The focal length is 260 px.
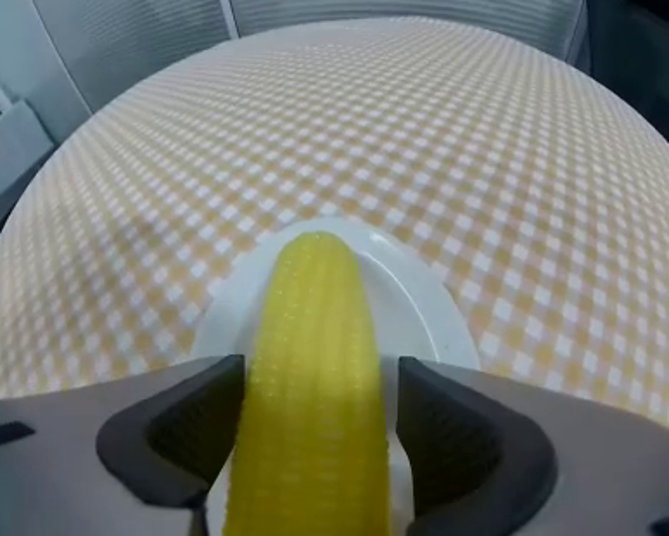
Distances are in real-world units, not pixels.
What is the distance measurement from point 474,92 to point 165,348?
1.359ft

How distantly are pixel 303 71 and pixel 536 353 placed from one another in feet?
1.425

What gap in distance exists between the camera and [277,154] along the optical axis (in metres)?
0.223

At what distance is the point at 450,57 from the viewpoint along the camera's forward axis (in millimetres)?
342

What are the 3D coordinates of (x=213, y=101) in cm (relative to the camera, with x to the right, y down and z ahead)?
(-17.3, -23.6, 30.4)

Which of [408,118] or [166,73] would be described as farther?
[166,73]

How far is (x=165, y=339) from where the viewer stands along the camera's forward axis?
5.49 inches

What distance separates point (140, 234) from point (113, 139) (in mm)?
257

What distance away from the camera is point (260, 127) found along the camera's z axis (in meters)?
0.252

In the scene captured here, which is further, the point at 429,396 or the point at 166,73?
the point at 166,73

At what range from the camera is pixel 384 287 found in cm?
14.5

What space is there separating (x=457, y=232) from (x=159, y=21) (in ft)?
3.896

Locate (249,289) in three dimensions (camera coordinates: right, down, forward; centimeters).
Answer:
(-4.8, 1.3, 14.4)

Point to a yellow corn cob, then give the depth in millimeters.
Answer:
[306, 308], 102 millimeters

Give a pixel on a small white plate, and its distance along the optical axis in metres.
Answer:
(429, 301), 0.134 metres

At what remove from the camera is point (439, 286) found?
0.139 metres

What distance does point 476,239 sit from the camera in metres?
0.164

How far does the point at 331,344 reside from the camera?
3.81 inches

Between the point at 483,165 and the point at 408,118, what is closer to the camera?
the point at 483,165
